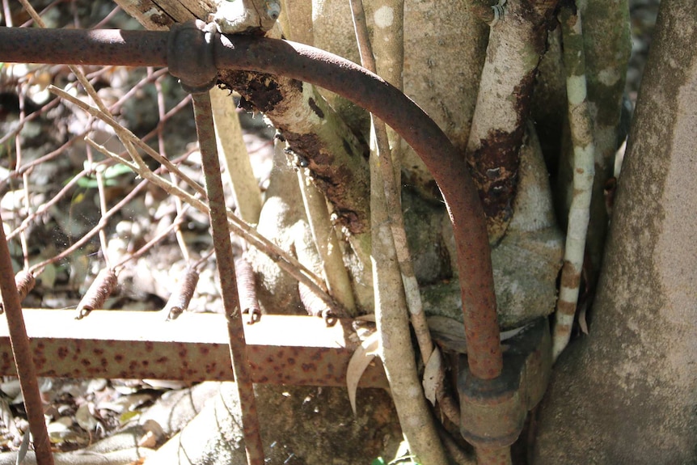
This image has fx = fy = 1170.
Tell me how far into the scene the dry leaf seen at (361, 365) sits, measured from the camera. (in inches) Tell me briefly.
=> About 38.5 inches.
the rusted pipe joint seen at (506, 391), width
(in inches) Tell me briefly.
=> I'd estimate 2.6 inches.
How far does the dry leaf seen at (361, 365) extend at its longest? (in inches) Tell me briefly.
=> Looks like 2.8 inches.
i need the depth for the rusted pipe joint seen at (506, 391)
(in inches) Tell me briefly.
=> Roughly 35.1 inches from the viewpoint.
